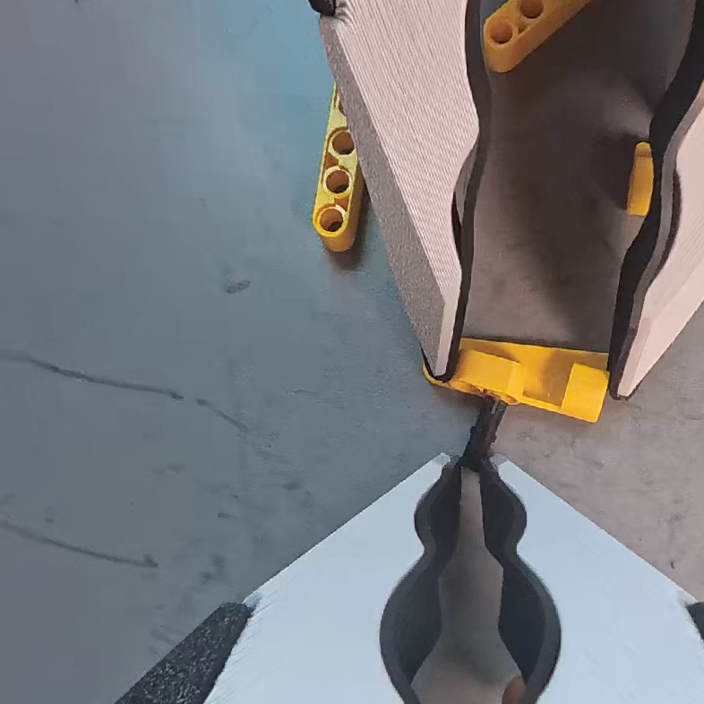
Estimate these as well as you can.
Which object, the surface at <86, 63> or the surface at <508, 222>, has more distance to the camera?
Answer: surface at <86, 63>
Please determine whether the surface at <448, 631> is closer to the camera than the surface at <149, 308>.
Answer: yes
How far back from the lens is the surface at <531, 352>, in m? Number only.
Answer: 0.153
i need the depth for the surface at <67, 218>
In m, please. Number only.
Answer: 0.185
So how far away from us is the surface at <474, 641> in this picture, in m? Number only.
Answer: 0.142
